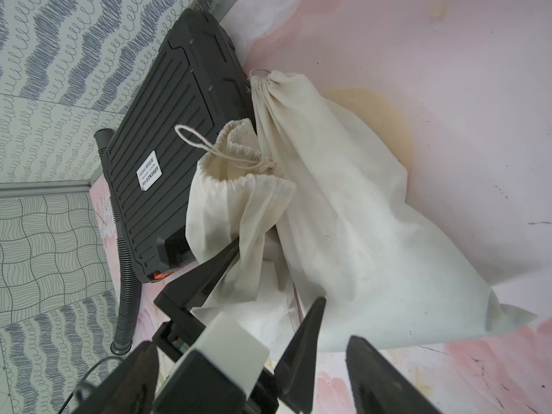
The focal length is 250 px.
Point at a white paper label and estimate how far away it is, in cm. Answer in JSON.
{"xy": [150, 170], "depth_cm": 40.6}
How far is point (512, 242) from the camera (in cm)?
20.8
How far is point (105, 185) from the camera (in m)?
0.703
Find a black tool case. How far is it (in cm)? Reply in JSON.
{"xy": [193, 92], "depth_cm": 31.6}
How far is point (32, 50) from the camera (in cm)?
36.0
